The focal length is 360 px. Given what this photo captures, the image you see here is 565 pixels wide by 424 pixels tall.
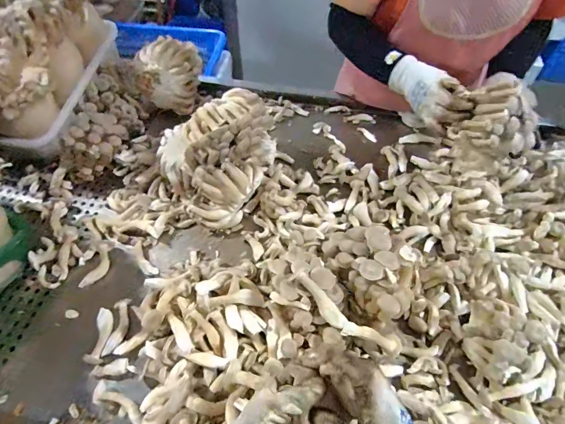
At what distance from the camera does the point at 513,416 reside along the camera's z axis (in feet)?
1.68

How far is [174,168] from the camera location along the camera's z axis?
0.71m

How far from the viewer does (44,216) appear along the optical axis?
0.75 m

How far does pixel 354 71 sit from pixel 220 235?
1.833 feet

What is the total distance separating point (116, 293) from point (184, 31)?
4.025 ft

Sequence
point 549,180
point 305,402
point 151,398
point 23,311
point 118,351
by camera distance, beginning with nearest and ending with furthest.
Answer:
point 305,402
point 151,398
point 118,351
point 23,311
point 549,180

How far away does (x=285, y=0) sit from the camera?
62.42 inches

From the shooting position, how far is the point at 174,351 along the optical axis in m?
0.56

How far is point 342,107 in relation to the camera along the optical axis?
37.46 inches

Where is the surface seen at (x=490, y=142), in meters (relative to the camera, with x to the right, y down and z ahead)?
(0.343, -0.115, 0.589)

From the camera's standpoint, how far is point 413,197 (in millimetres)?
747

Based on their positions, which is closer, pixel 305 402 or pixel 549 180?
pixel 305 402

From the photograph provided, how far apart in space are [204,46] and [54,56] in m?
0.77

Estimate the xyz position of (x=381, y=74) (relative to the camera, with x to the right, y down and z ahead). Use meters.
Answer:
(0.214, -0.297, 0.771)

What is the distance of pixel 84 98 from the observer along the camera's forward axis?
86.5cm

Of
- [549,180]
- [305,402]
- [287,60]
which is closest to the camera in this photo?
[305,402]

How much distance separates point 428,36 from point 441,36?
2.5 centimetres

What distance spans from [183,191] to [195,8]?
80.72 inches

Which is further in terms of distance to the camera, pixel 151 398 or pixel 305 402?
pixel 151 398

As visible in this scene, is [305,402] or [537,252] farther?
[537,252]

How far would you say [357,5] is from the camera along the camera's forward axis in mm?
736

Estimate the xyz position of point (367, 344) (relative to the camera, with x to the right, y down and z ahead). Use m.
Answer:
(0.137, 0.214, 0.579)

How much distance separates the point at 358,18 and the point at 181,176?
1.633ft
